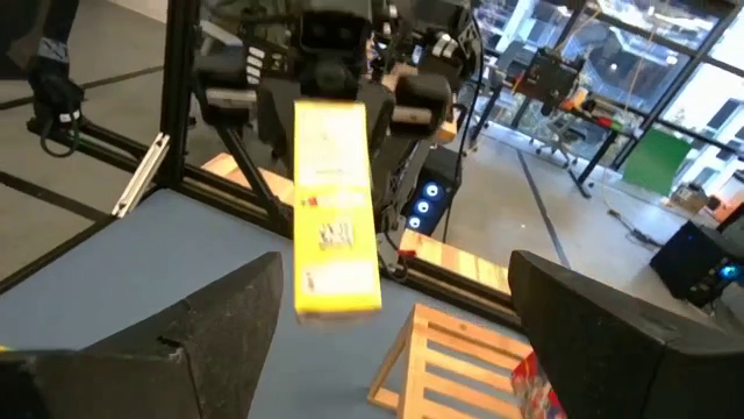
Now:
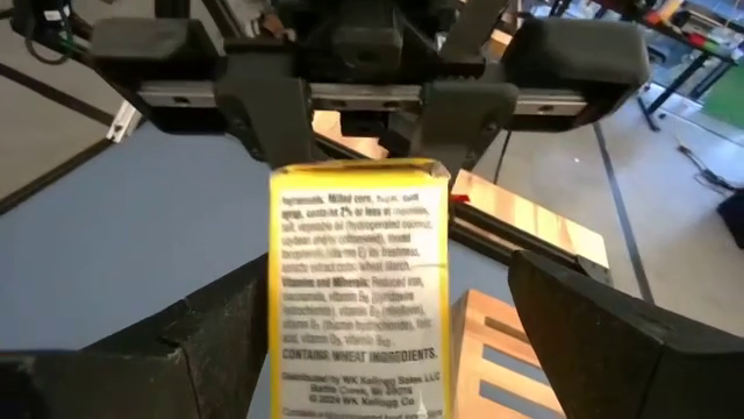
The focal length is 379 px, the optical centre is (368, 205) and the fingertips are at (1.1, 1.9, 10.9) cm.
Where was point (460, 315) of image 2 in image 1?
[410, 321]
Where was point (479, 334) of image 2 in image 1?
[423, 332]
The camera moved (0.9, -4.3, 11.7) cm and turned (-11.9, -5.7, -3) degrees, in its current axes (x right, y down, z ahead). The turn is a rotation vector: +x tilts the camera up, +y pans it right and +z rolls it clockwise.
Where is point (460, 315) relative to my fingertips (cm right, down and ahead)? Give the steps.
Same point in image 1: (410, 321)
Lens distortion: small
Corrected for the turn = (410, 321) rotated by (11.9, 5.7, 3) degrees = (442, 243)
Shift in y = 243 - 315 = -72 px
Pixels from centre = 243 - 205 = 38 px
Depth = (focal length * move down - pixels from centre * move ahead) / shift = (379 * (-4.3) - 38 * 11.7) / (-72) = (-1629.7 - 444.6) / (-72) = -2074.3 / (-72) = 28.8 cm
Right of the camera = (x - centre x) * depth / focal length = (460 - 368) * 28.8 / 379 = 7.0 cm
Down from the camera = (y - centre y) * depth / focal length = (315 - 205) * 28.8 / 379 = 8.4 cm
Offset = (right, down, depth) - fingertips = (7.0, 8.4, 28.8) - (1.1, 1.9, 10.9) = (5.9, 6.5, 17.9) cm
If I closed now, would that point be between the fingertips? no
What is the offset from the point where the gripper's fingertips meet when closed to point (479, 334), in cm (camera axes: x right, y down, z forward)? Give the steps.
Same point in image 1: (423, 332)
Lens distortion: small
Corrected for the turn = (423, 332) rotated by (11.9, 5.7, 3) degrees = (454, 254)
Shift in y = 254 - 334 = -80 px
Pixels from centre = 254 - 205 = 49 px
Depth = (focal length * move down - pixels from centre * move ahead) / shift = (379 * (-4.3) - 49 * 11.7) / (-80) = (-1629.7 - 573.3) / (-80) = -2203 / (-80) = 27.5 cm
Right of the camera = (x - centre x) * depth / focal length = (479 - 368) * 27.5 / 379 = 8.1 cm
Down from the camera = (y - centre y) * depth / focal length = (334 - 205) * 27.5 / 379 = 9.4 cm
Offset = (right, down, depth) - fingertips = (8.1, 9.4, 27.5) - (1.1, 1.9, 10.9) = (7.0, 7.5, 16.6) cm
If I closed now, would that point be between the fingertips? no
